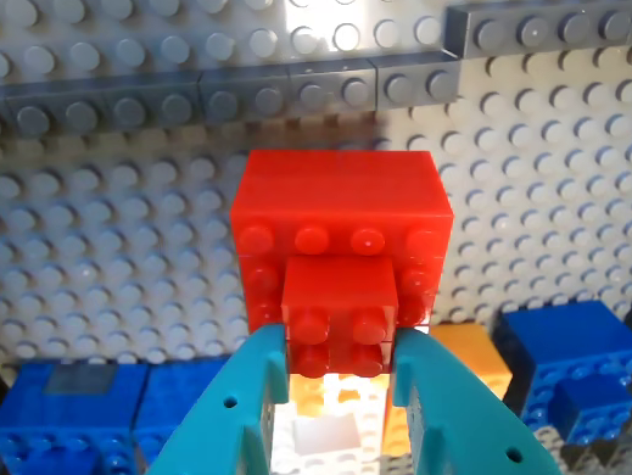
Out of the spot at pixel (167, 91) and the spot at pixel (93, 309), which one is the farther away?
the spot at pixel (93, 309)
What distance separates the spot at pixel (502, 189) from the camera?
approx. 9.8 centimeters
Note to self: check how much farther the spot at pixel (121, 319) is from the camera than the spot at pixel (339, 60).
approx. 3.0 centimeters
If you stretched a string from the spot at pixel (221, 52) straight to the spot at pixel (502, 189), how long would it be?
approx. 6.8 centimeters
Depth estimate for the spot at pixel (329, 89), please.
approx. 7.1 centimeters
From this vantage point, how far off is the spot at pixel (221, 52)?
approx. 7.3 centimeters
